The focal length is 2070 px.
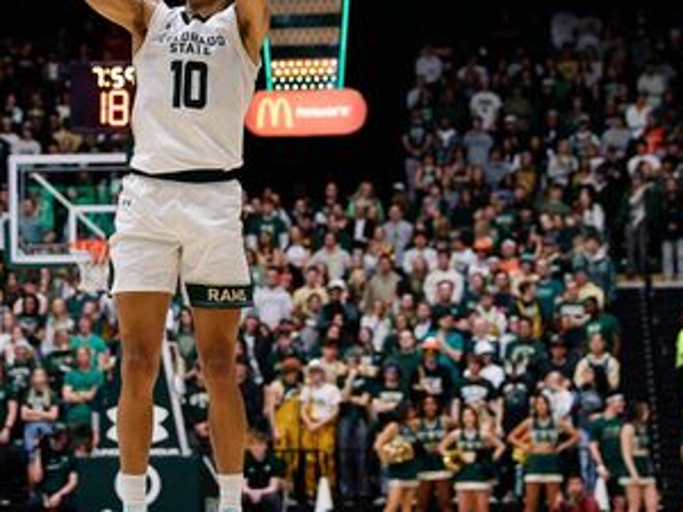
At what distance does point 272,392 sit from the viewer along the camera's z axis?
803 inches

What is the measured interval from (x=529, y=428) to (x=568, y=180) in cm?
824

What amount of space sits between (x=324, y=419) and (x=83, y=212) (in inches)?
132

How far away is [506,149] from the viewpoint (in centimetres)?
2910

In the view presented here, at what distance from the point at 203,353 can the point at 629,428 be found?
463 inches

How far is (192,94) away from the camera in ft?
28.9

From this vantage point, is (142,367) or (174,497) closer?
(142,367)

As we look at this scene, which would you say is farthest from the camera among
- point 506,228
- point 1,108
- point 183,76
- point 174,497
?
point 1,108

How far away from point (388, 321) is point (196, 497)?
20.5 ft

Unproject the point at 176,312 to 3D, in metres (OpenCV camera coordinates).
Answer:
(-1.73, 0.60, 21.64)

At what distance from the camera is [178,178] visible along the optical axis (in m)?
8.92

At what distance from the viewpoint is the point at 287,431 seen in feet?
68.2

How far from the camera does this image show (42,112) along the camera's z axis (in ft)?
101

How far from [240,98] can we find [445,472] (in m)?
11.4

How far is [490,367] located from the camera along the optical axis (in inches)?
830

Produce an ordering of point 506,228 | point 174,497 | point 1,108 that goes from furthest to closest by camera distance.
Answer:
point 1,108 → point 506,228 → point 174,497

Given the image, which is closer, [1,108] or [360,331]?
[360,331]

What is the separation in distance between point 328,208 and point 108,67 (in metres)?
5.63

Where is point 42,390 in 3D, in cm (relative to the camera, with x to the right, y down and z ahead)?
(-300, 135, 2065)

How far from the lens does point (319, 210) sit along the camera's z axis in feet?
90.7

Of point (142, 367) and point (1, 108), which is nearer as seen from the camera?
point (142, 367)

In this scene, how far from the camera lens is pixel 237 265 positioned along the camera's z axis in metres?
8.95

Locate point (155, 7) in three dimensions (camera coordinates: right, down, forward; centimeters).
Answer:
(-80, -107, 891)
